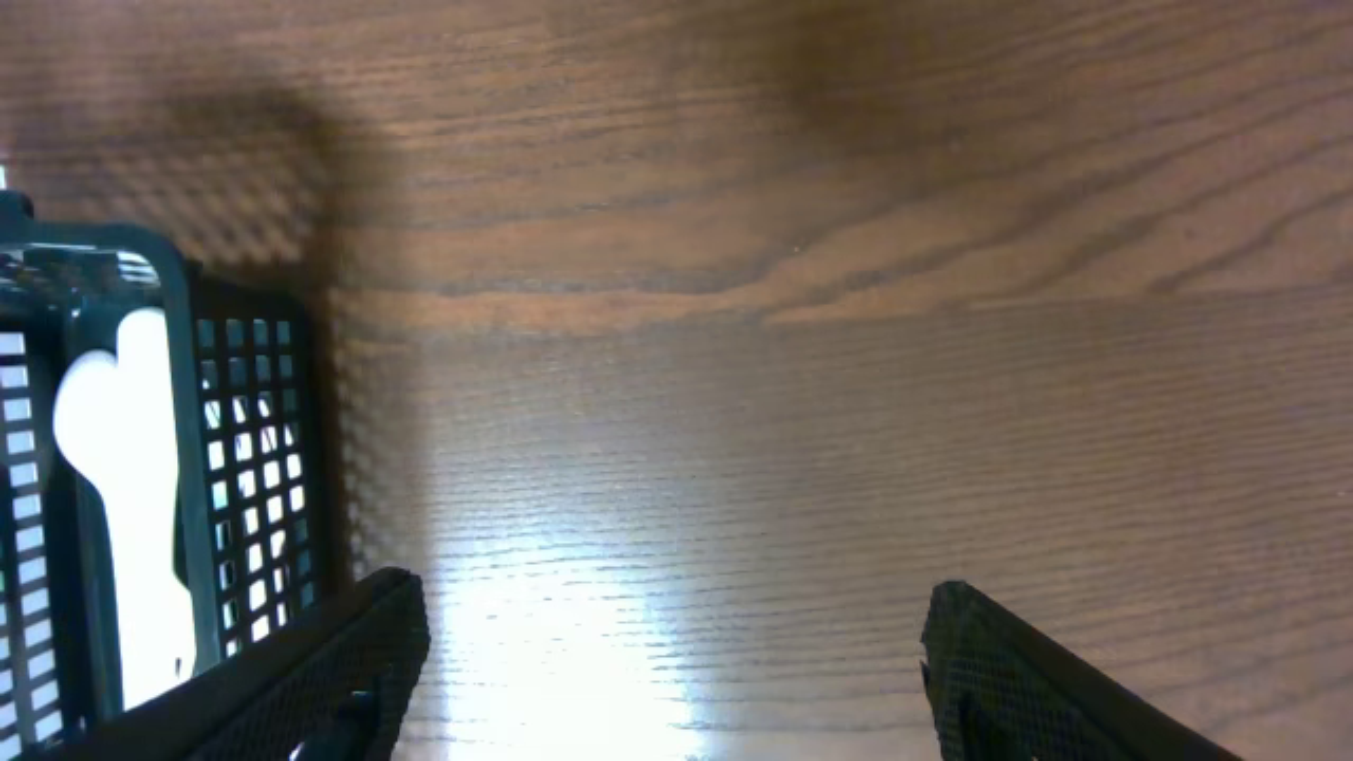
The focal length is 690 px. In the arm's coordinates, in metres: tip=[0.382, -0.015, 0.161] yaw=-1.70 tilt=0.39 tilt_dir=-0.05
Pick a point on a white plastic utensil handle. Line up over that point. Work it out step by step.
White plastic utensil handle: pixel (115, 394)
Going straight down, the gripper lands at: (688, 452)
Gap right in the image ≈ -0.221 m
Gap up in the image ≈ 0.022 m
Image right, in the arm's axes = (cos(yaw), sin(yaw)) = (cos(-1.70), sin(-1.70)) = (-0.129, -0.992)
Image up, in the arm's axes = (-sin(yaw), cos(yaw)) = (0.992, -0.129)
Move = gap right × image right + gap up × image up = -0.221 × (-0.129, -0.992) + 0.022 × (0.992, -0.129) = (0.050, 0.216) m
Goal = tip + move = (0.382, -0.015) + (0.050, 0.216) = (0.432, 0.201) m
Length of the move = √(0.050² + 0.216²) = 0.222 m
Already lined up (within 0.02 m)? 0.222 ≥ 0.02, so no
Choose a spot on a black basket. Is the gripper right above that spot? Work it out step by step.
Black basket: pixel (49, 578)
Going straight down, the gripper lands at: (688, 452)
Gap right in the image ≈ -0.245 m
Gap up in the image ≈ -0.049 m
Image right, in the arm's axes = (cos(yaw), sin(yaw)) = (cos(-1.70), sin(-1.70)) = (-0.129, -0.992)
Image up, in the arm's axes = (-sin(yaw), cos(yaw)) = (0.992, -0.129)
Move = gap right × image right + gap up × image up = -0.245 × (-0.129, -0.992) + (-0.049) × (0.992, -0.129) = (-0.017, 0.249) m
Goal = tip + move = (0.382, -0.015) + (-0.017, 0.249) = (0.365, 0.234) m
Length of the move = √((-0.017)² + 0.249²) = 0.250 m
Lined up (within 0.02 m)? 0.250 ≥ 0.02, so no
